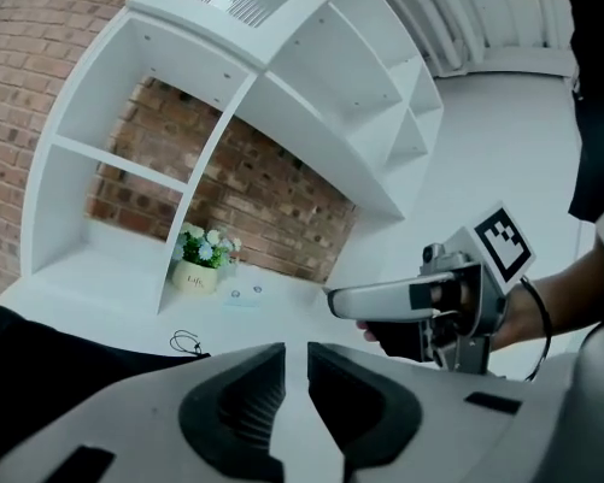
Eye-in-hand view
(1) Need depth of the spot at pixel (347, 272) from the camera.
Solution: 84 cm.
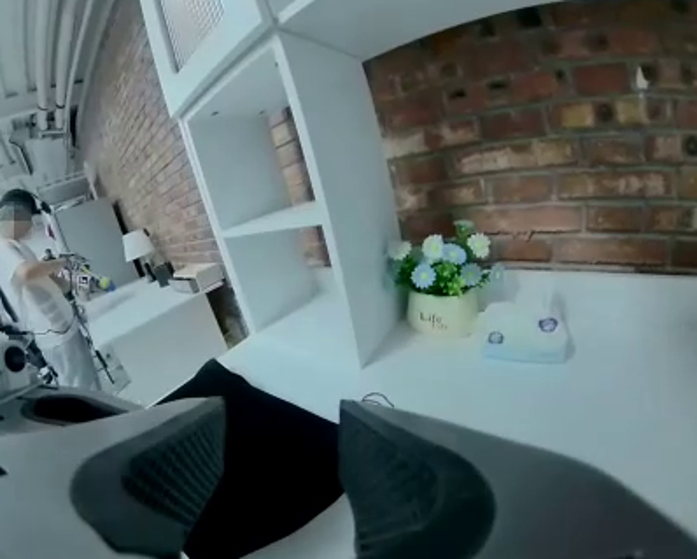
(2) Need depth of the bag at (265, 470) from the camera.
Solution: 27 cm.
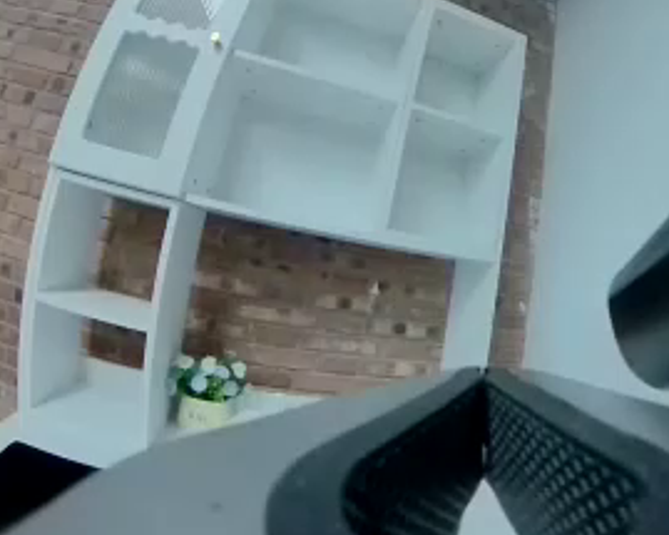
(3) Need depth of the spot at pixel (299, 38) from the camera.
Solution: 102 cm.
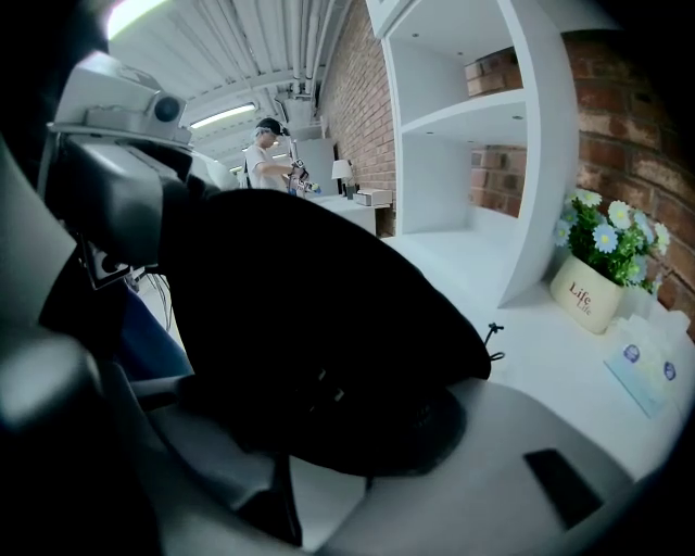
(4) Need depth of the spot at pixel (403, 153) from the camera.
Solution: 30 cm.
